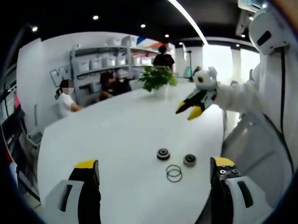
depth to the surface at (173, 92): 1.09 m
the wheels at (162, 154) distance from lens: 0.29 m
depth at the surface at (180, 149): 0.33 m
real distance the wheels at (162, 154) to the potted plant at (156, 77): 0.70 m
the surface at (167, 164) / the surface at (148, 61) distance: 3.27 m
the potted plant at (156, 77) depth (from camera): 0.83 m
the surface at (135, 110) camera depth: 0.70 m
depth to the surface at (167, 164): 0.28 m
